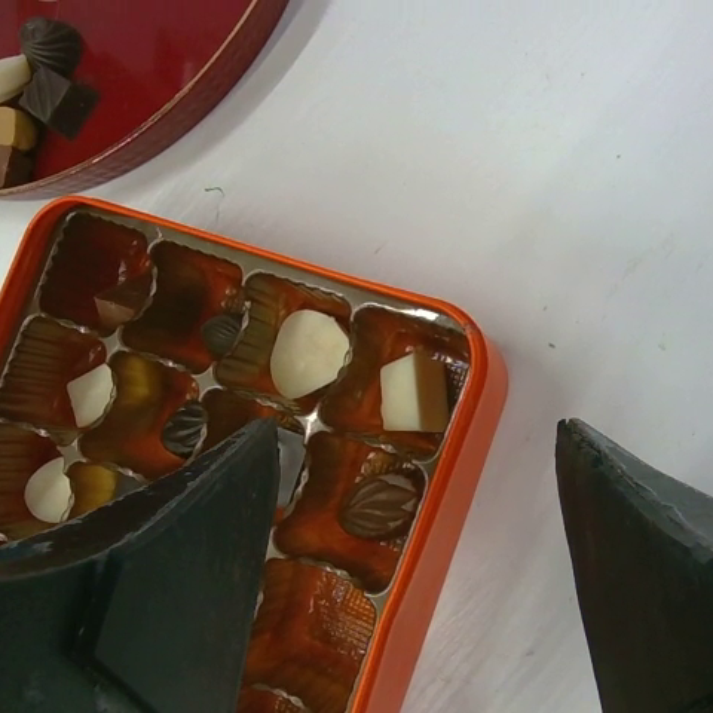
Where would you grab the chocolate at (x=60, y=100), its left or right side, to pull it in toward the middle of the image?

Right.

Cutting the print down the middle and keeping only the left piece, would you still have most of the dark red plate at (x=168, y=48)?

Yes.

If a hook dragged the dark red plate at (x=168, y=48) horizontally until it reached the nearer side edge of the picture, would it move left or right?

Left.

